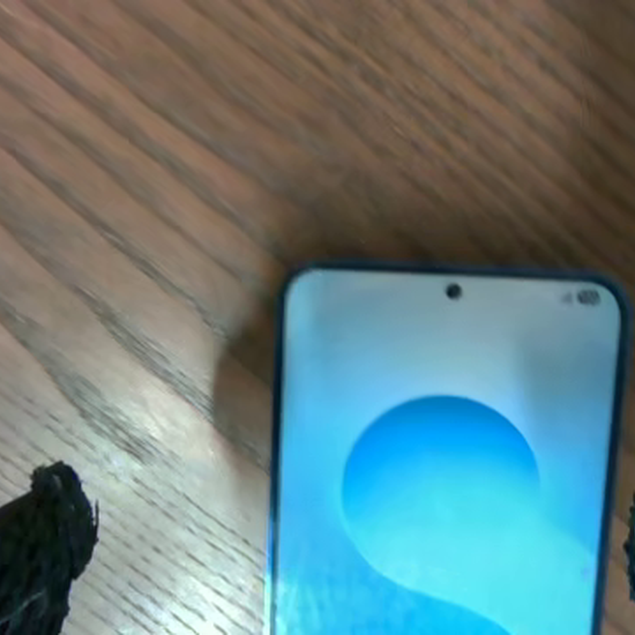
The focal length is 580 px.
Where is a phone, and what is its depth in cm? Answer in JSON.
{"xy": [450, 367], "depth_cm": 12.7}
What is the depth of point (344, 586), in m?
0.131
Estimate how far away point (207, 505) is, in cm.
13.7
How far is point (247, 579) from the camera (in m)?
0.138
